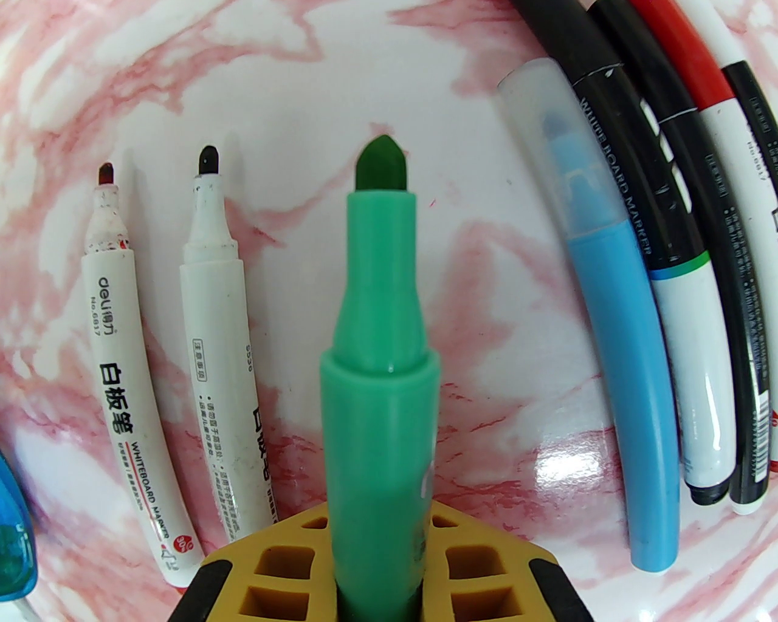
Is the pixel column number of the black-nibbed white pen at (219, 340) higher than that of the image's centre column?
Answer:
no
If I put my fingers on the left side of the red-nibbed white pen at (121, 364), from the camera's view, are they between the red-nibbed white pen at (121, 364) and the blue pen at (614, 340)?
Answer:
no
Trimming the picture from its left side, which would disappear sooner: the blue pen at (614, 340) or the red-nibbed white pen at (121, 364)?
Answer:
the red-nibbed white pen
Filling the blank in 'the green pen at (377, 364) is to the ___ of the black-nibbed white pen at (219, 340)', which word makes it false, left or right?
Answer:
left
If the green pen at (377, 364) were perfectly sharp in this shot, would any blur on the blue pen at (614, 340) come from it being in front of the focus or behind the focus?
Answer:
behind the focus
